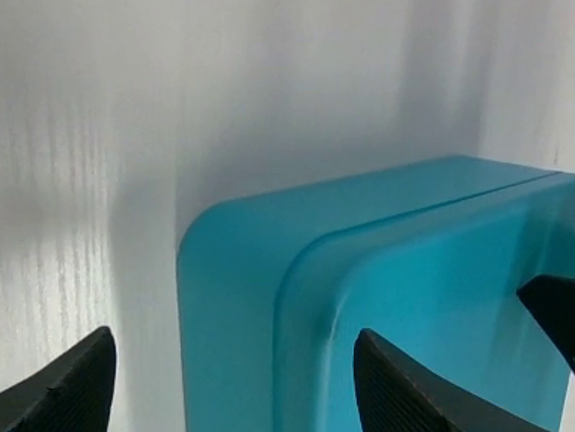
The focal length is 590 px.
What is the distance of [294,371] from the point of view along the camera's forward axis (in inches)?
6.34

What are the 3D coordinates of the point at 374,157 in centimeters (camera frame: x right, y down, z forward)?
(3.7, -2.5, 26.0)

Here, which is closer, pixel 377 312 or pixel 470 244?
pixel 377 312

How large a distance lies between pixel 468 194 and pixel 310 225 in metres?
0.069

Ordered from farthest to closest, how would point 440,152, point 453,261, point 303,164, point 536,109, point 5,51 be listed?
point 536,109 → point 440,152 → point 303,164 → point 453,261 → point 5,51

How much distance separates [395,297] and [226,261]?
0.052m

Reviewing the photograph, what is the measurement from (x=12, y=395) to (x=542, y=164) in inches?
13.37

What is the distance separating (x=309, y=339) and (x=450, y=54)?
0.176 metres

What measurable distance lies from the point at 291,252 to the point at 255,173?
0.056 m

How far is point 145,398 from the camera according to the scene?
0.205 meters

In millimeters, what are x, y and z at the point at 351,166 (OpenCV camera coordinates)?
(26, -20, 251)

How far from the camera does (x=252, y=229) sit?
18.4 centimetres

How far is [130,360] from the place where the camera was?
0.647 feet

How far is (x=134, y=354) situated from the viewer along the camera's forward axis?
19.8 cm

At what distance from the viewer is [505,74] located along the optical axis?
315 millimetres

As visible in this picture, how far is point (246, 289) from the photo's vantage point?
0.564 feet

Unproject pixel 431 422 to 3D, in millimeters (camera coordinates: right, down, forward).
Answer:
(23, 32, 92)

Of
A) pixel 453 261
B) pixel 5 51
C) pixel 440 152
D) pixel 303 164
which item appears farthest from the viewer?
pixel 440 152

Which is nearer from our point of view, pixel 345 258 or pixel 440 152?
pixel 345 258

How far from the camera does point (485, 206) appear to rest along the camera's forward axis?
20.7 cm

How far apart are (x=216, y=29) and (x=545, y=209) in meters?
0.137

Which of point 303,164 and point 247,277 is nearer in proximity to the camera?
point 247,277

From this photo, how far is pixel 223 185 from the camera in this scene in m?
0.209
